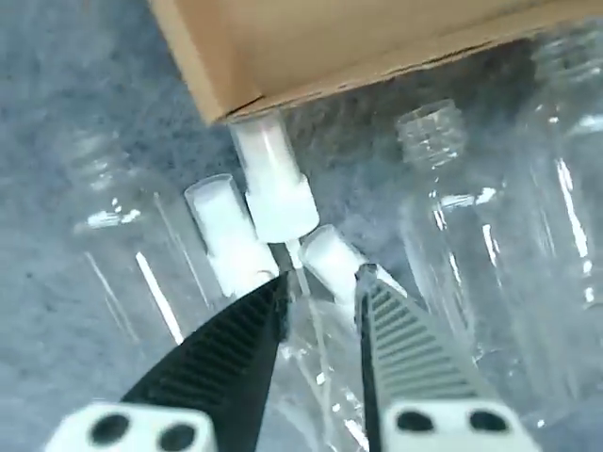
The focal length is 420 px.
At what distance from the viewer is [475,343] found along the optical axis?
17.7cm

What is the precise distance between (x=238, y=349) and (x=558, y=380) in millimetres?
153

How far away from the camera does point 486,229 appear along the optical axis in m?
0.157

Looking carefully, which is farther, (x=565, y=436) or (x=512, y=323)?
(x=565, y=436)

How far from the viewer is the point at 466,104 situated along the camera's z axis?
141mm

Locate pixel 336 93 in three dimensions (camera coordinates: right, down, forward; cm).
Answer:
(1.2, -4.4, 14.2)

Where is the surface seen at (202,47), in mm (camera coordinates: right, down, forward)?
(-24, -43, 105)

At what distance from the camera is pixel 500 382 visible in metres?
0.184

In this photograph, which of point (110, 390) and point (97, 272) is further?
point (110, 390)

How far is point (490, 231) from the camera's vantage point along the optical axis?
0.517ft

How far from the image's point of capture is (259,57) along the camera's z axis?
13.8 centimetres

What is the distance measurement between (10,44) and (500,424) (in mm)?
175

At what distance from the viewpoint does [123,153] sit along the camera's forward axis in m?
0.153

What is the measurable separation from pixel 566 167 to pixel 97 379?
0.211 metres

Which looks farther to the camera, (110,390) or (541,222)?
(110,390)

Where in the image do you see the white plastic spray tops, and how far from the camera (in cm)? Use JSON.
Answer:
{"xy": [273, 187], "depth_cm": 14.0}

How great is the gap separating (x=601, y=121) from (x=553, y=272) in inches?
2.25

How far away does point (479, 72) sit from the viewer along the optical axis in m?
0.137
